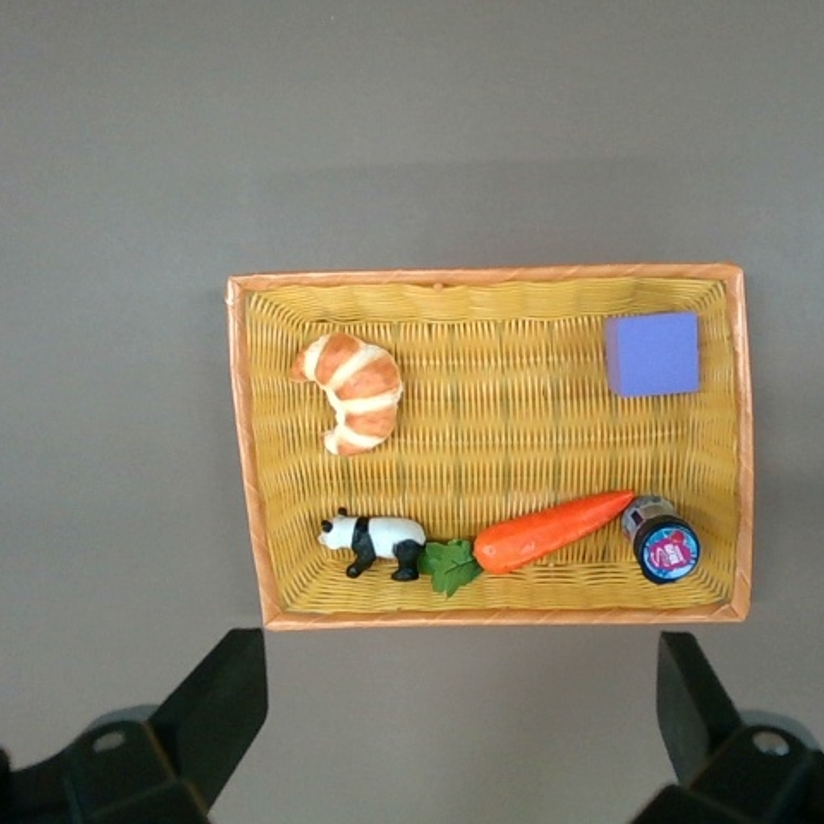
Operator: Check whether the basket at pixel (515,428) sits less than 80 centimetres away from the jaw tips. Reply YES or NO.
Robot: YES
Operator: From the fingertips, how far forward (along the gripper axis) is the carrot at pixel (510,545)? Spell it out.
Robot: Thirty-eight centimetres
Operator: how far is the panda toy at pixel (397,539) in front of gripper along the direction its pointing
Spell it out.
Robot: Thirty-nine centimetres
Operator: Left or right of the gripper: the panda toy at pixel (397,539)?
Robot: Left
